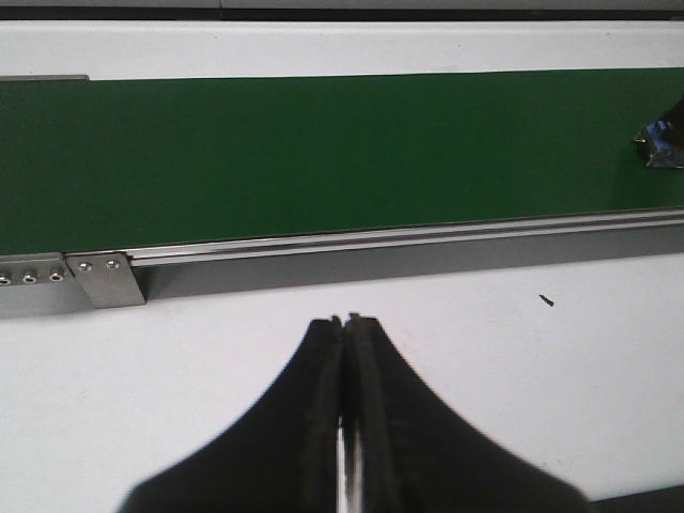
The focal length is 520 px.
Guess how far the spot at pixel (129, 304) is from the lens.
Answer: Depth: 0.368m.
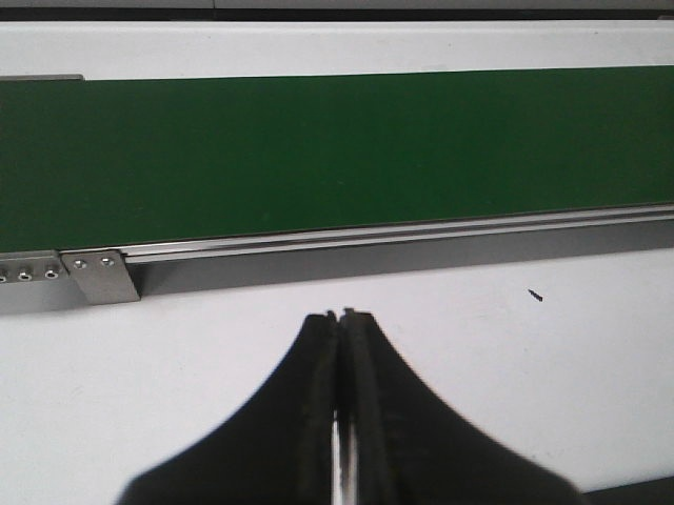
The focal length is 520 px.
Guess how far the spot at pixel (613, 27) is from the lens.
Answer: Depth: 0.630m.
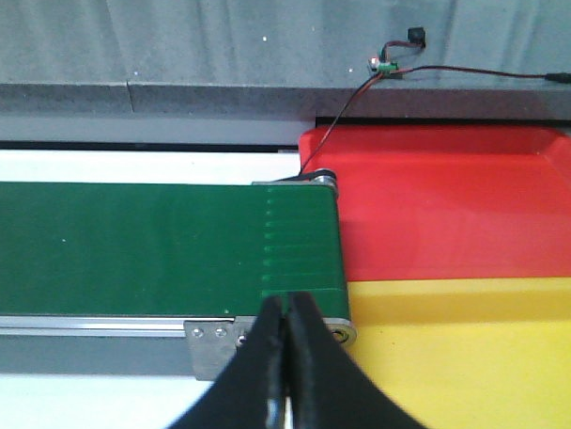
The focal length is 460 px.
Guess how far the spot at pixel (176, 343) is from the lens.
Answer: Depth: 0.373m.
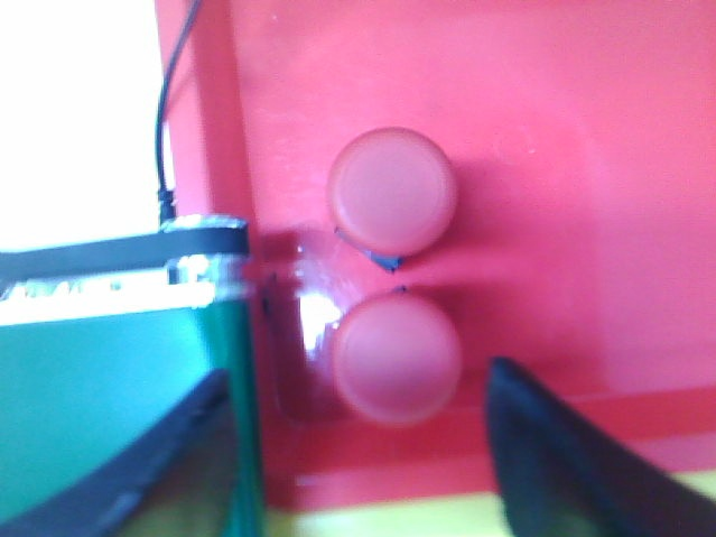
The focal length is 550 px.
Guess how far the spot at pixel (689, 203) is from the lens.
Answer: Depth: 0.232m.
